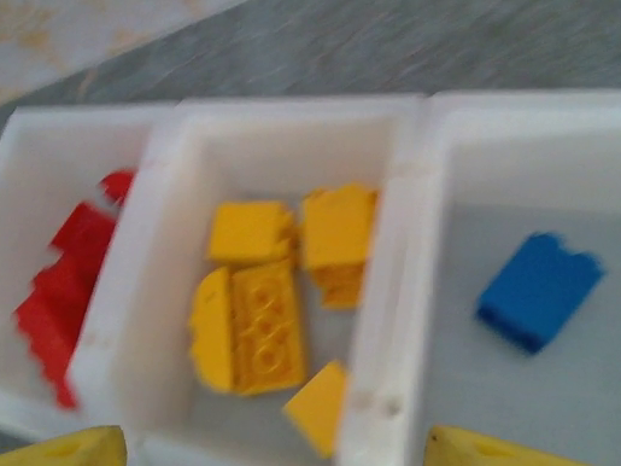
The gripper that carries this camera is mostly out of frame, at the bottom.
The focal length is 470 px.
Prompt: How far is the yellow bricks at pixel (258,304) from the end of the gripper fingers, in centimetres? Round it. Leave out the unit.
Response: 15

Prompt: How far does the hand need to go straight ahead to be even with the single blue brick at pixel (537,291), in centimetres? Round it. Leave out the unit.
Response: 10

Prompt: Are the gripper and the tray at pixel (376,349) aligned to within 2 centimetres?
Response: No

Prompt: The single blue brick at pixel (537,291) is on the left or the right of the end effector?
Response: right

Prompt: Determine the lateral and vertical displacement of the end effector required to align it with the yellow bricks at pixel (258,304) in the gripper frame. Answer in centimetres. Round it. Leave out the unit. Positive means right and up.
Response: (-1, -5)

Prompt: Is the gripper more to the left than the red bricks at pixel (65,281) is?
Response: No

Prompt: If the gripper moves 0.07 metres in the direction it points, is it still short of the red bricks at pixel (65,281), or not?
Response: Yes

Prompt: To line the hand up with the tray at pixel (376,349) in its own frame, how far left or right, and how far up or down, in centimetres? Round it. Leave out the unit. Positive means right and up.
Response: (3, -2)

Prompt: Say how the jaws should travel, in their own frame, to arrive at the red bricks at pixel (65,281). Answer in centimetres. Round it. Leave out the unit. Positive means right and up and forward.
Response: (-12, -5, 18)

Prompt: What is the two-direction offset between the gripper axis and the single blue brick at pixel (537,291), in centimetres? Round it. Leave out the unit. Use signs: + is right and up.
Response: (11, -2)

